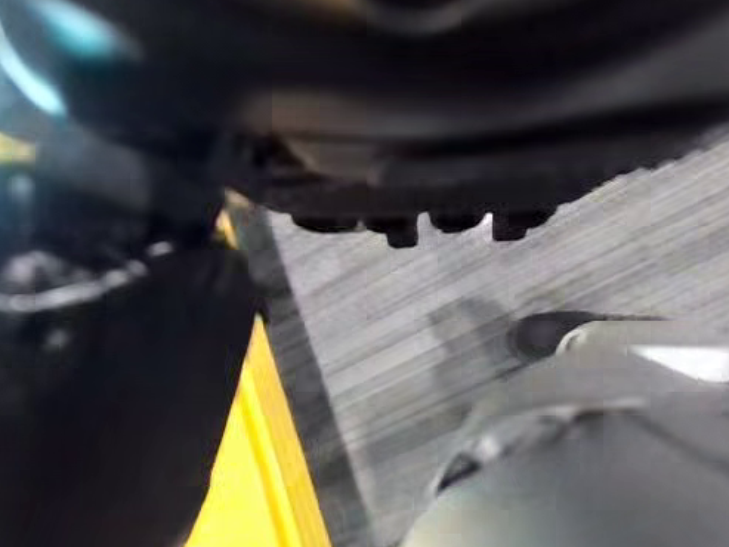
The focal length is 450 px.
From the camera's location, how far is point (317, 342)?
67.9 cm

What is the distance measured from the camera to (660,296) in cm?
52.2

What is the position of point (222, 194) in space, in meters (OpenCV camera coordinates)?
(-0.020, -0.011, 0.064)

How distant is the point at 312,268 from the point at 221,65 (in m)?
0.66

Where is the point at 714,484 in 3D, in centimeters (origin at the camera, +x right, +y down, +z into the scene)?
(10.6, 6.3, 12.6)

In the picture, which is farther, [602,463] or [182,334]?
[602,463]

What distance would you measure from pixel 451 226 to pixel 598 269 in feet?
1.67

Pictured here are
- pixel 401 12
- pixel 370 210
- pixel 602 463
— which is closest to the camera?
pixel 401 12

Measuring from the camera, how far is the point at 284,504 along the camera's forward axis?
1.458 feet

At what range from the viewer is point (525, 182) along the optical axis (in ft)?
0.21

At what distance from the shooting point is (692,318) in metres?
0.51

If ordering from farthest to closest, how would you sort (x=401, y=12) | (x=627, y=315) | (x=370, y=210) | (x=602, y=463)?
(x=627, y=315) → (x=602, y=463) → (x=370, y=210) → (x=401, y=12)

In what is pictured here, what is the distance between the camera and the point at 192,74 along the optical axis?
48 millimetres

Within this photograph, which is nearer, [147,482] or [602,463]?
[147,482]

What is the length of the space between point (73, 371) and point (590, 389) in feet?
0.78

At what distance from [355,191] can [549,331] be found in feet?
1.80

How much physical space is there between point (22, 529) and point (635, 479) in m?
0.16

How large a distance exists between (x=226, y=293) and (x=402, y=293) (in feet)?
1.90

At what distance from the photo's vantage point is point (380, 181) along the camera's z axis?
62 mm

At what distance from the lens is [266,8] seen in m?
0.04

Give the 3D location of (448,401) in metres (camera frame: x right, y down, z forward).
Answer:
(0.116, 0.177, 0.593)

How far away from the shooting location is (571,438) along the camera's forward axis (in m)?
0.17

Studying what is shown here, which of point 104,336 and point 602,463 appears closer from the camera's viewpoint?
point 104,336
